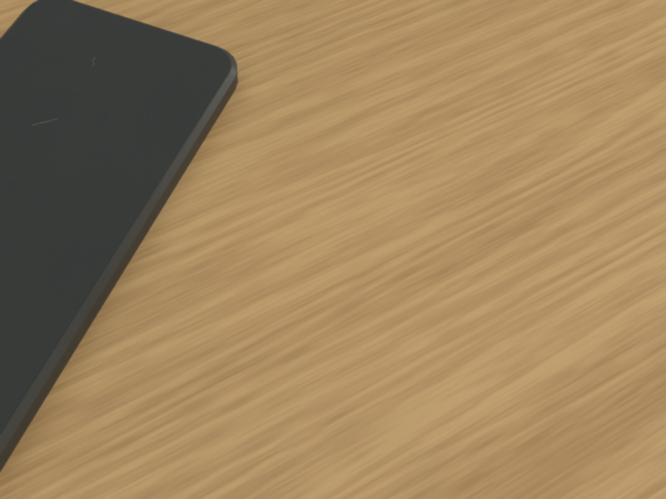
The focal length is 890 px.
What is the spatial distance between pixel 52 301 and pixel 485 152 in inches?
5.05

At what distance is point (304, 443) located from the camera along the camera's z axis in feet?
0.694

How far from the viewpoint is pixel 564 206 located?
253 millimetres

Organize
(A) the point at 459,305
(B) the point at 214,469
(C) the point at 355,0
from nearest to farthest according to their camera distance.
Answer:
1. (B) the point at 214,469
2. (A) the point at 459,305
3. (C) the point at 355,0

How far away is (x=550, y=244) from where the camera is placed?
246 millimetres

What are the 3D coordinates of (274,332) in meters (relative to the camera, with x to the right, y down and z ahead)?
(-0.015, 0.021, 0.227)

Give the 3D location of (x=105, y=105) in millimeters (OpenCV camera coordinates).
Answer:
(-65, -41, 255)

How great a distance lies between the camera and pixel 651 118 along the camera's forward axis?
273 millimetres

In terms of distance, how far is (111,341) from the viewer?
22.4cm

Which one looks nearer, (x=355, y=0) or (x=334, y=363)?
(x=334, y=363)

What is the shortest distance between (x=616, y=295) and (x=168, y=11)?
6.46 inches

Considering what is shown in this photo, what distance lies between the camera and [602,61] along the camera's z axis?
28.5cm

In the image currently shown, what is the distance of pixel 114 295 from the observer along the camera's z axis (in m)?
0.231

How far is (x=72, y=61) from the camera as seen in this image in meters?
0.263

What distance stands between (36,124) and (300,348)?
0.099 metres

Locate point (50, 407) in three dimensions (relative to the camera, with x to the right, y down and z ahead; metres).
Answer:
(-0.067, 0.038, 0.214)

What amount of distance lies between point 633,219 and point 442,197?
54 millimetres

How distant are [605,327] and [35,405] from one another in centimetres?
14.3

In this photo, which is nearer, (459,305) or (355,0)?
(459,305)

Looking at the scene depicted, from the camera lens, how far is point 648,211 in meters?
0.253

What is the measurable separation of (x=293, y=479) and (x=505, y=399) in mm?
56

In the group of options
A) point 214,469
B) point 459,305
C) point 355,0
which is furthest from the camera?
point 355,0
